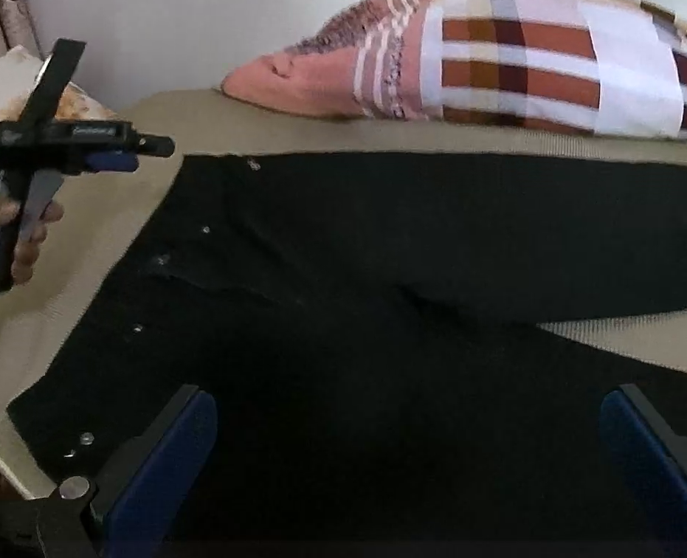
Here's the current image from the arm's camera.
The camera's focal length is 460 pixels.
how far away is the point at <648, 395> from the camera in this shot ~23 cm
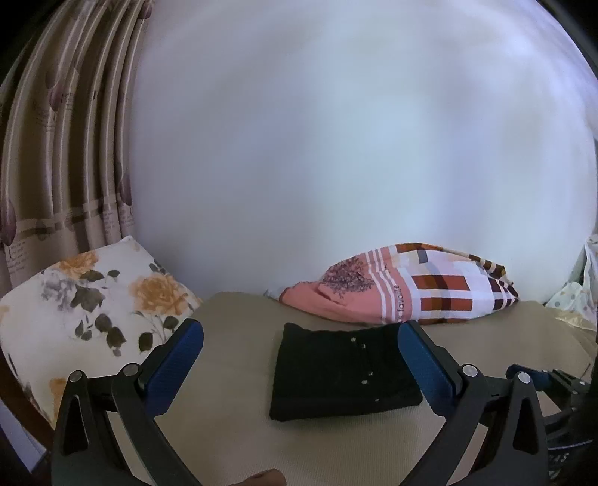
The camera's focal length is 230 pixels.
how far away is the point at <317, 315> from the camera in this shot ~60 cm
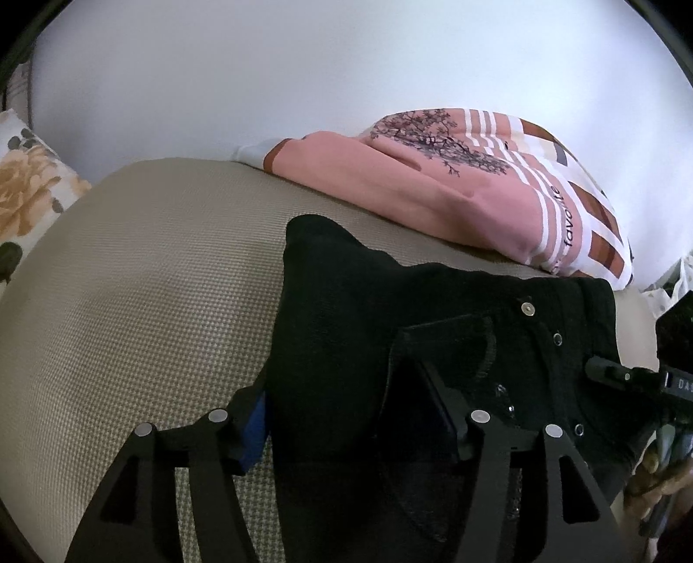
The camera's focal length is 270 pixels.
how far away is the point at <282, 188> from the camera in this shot ~26 cm
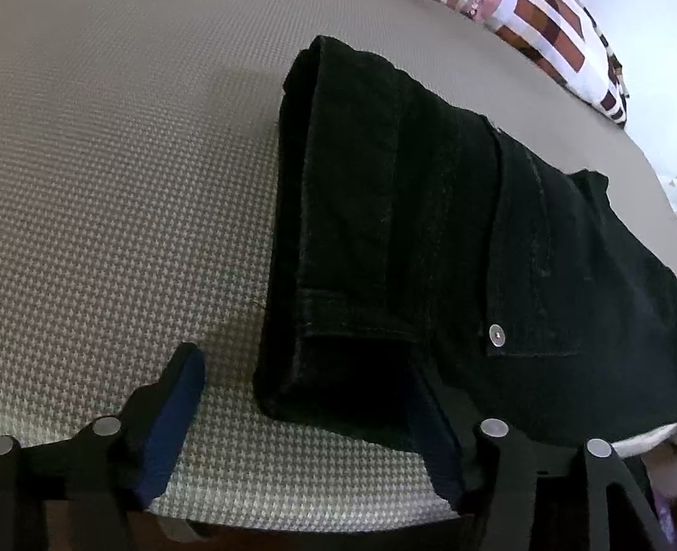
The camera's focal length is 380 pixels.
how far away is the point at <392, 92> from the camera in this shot ~15 cm
